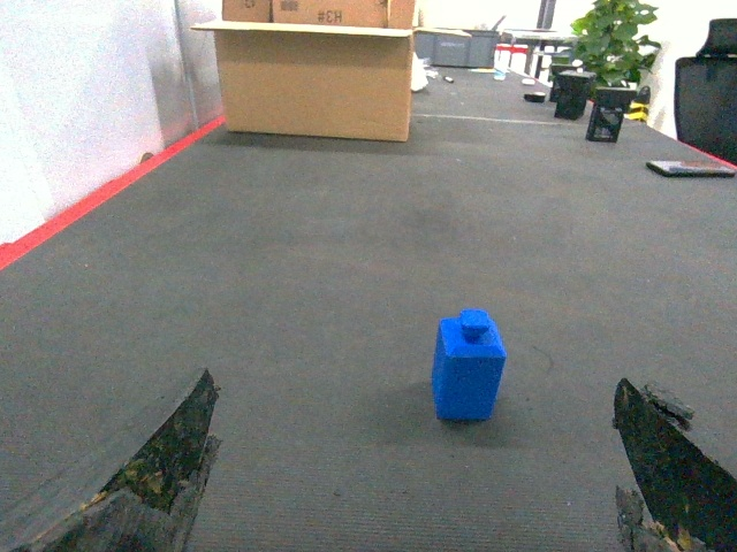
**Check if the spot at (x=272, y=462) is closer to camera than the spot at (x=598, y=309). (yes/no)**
yes

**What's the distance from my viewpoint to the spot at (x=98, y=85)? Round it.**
Roughly 80 cm from the viewpoint.

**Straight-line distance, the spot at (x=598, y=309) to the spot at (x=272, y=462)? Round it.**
Roughly 39 cm.

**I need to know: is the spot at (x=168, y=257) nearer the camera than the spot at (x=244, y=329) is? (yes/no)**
no

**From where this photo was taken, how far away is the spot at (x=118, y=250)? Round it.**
About 61 cm from the camera.

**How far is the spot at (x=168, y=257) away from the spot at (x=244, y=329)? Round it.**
Approximately 21 cm.

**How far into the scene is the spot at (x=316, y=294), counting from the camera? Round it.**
It's roughly 53 cm from the lens.

